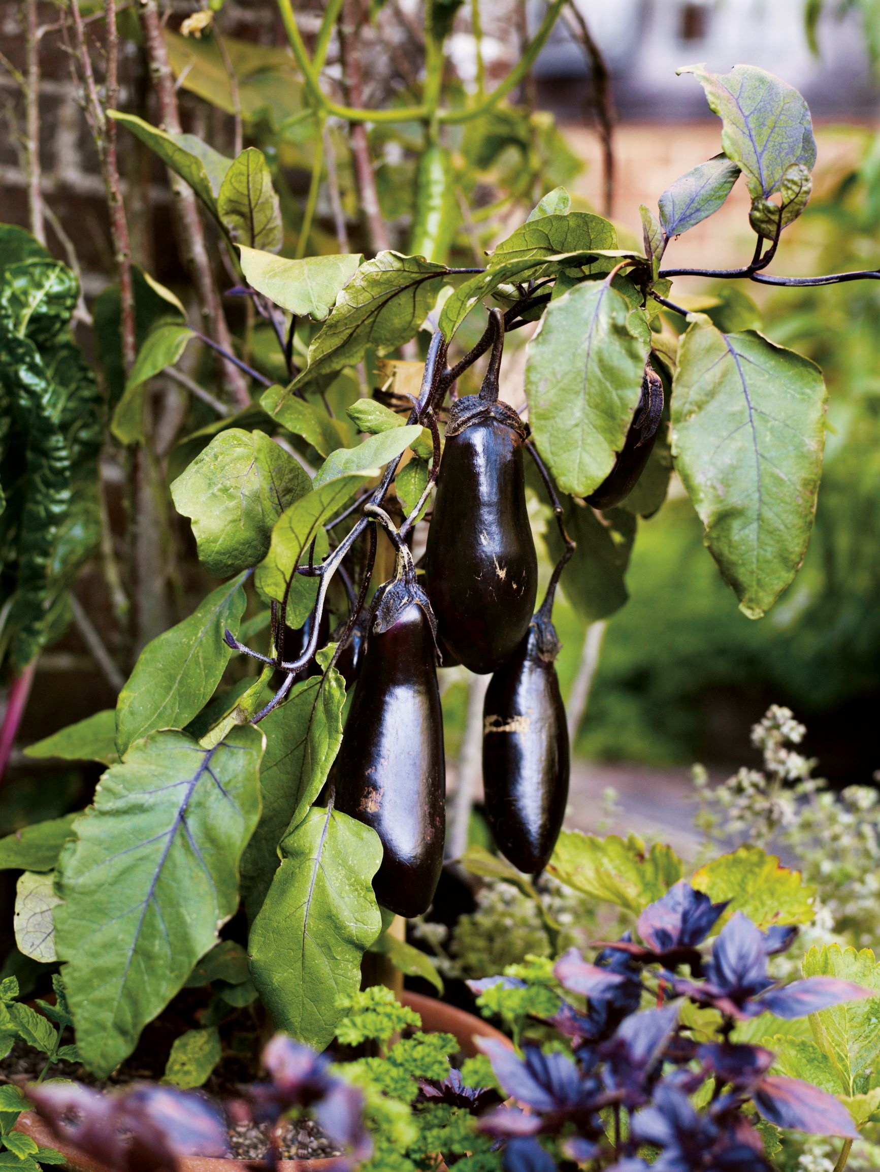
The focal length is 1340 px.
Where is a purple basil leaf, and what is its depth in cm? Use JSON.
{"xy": [802, 1108], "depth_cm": 55.7}
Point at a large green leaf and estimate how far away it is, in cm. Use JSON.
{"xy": [150, 880], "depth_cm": 63.0}
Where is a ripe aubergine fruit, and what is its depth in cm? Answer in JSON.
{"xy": [482, 531], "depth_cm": 68.2}
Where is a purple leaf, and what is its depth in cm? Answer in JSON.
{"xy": [537, 1077], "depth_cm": 54.7}
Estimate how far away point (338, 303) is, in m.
0.720
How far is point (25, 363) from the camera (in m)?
0.984
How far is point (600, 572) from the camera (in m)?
0.948
